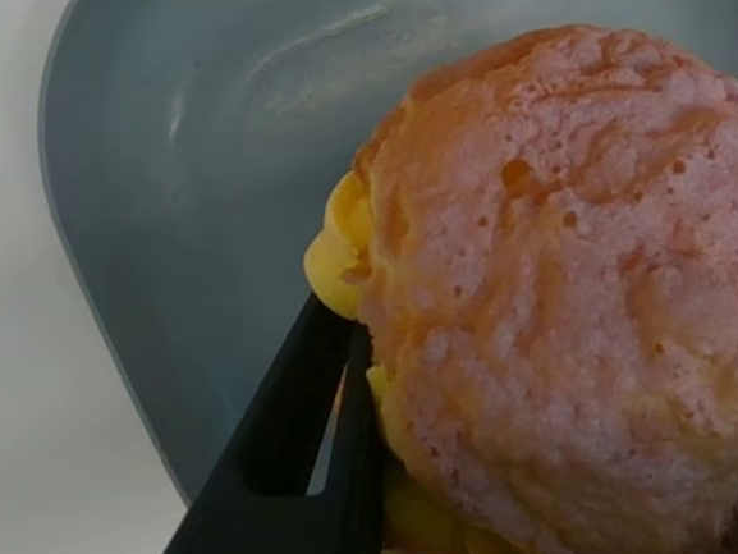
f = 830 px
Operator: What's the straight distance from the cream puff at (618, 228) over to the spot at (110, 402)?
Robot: About 4.8 inches
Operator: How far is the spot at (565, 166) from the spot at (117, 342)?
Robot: About 3.7 inches
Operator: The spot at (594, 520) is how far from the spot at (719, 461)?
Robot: About 0.6 inches
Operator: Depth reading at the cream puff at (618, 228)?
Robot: About 3.5 inches
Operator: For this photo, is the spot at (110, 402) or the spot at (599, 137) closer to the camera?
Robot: The spot at (599, 137)
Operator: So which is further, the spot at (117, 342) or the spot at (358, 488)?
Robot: The spot at (117, 342)
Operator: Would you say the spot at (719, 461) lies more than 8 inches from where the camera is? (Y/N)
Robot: N
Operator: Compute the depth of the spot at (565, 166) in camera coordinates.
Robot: About 3.6 inches
